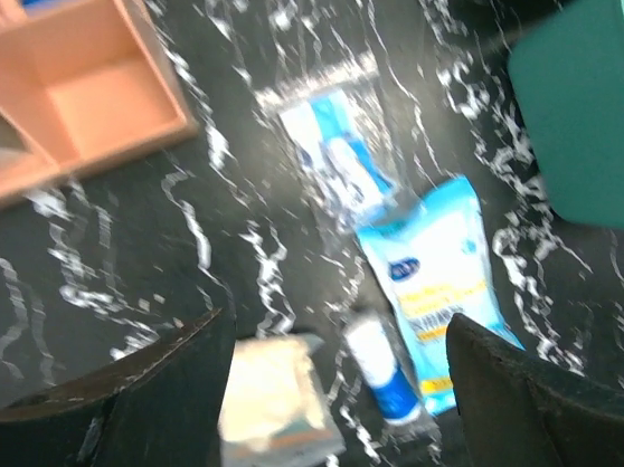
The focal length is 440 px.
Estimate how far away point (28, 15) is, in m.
0.209
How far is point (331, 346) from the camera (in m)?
0.348
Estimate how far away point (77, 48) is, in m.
0.253
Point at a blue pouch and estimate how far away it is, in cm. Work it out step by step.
Position in the image: (429, 260)
Edges: (396, 316), (491, 278)
Span in pixels = √((491 - 396)² + (316 - 278)²) = 102 px
True span ≈ 7.7 cm
Distance from the camera = focal length · true span / span in pixels = 440 · 7.7 / 102 = 33.2 cm
